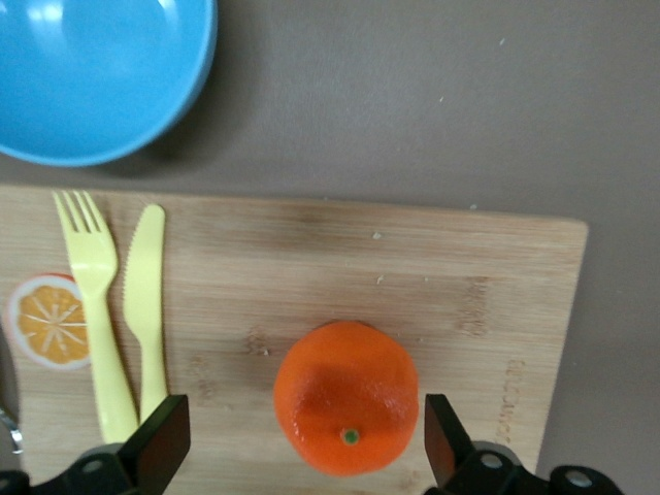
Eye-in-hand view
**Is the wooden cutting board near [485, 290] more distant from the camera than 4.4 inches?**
yes

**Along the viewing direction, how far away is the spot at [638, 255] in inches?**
9.1

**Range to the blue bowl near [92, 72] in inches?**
7.7

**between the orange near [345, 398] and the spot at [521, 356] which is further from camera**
spot at [521, 356]

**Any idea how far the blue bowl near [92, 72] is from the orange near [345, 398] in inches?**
7.9

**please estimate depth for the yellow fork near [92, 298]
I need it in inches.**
8.6

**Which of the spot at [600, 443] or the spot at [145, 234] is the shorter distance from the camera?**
spot at [145, 234]

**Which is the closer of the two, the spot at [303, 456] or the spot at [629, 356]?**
spot at [303, 456]

